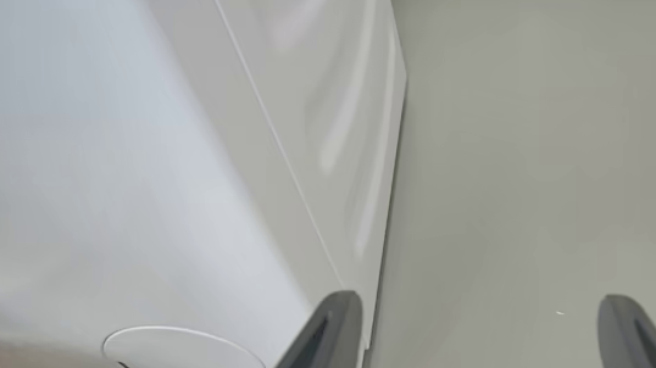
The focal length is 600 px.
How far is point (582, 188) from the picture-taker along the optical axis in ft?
1.631

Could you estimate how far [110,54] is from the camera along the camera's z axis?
0.228 meters

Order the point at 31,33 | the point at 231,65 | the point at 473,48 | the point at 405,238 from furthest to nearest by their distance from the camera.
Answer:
1. the point at 473,48
2. the point at 405,238
3. the point at 231,65
4. the point at 31,33

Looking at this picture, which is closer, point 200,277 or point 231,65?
point 231,65

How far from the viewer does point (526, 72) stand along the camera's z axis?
24.57 inches

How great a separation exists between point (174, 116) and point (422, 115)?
41.8 centimetres

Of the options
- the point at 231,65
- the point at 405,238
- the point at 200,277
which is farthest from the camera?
the point at 405,238

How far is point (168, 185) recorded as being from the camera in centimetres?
27.4

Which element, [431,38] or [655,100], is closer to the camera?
[655,100]

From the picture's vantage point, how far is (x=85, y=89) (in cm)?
24.3

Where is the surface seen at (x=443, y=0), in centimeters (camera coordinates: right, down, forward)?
(14.8, -23.5, 76.0)

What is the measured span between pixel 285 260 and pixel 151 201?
0.227 feet

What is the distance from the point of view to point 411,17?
753 mm

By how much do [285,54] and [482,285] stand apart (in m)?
0.249

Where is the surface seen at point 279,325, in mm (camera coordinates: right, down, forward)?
(-26, 81, 347)

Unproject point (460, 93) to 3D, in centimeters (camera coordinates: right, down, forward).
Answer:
(14.3, -9.8, 63.4)

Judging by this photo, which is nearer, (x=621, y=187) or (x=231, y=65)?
(x=231, y=65)

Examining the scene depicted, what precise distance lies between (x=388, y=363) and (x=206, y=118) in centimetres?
27.1

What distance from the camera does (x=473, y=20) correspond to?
714mm

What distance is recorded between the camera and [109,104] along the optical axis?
9.68 inches

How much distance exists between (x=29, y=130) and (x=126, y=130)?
43mm

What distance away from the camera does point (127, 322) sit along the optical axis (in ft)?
1.230

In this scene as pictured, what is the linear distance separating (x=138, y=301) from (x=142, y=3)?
0.193 metres
